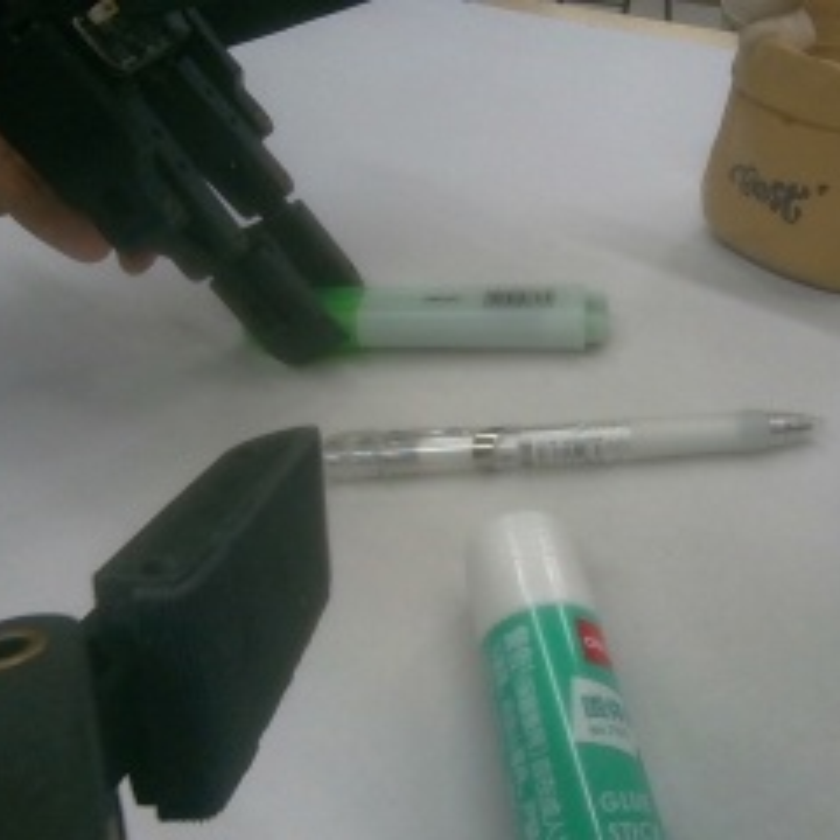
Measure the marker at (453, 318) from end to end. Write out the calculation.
Physical size ≈ 9.1 cm
Edges: (334, 318), (607, 318)
Size in the image = 607 − 334 = 273 px
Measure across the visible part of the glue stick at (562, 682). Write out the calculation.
Physical size ≈ 2.2 cm
Edges: (496, 702), (610, 669)
Size in the image = √((610 − 496)² + (702 − 669)²) = 119 px
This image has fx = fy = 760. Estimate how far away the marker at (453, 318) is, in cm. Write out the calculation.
Depth = focal length × physical size / size in the image = 760 × 9.1 / 273 = 25.3 cm
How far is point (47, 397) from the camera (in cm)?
25.4
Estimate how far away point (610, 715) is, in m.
0.135
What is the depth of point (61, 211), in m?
0.204
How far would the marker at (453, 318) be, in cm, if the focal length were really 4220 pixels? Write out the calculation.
Depth = focal length × physical size / size in the image = 4220 × 9.1 / 273 = 140.7 cm
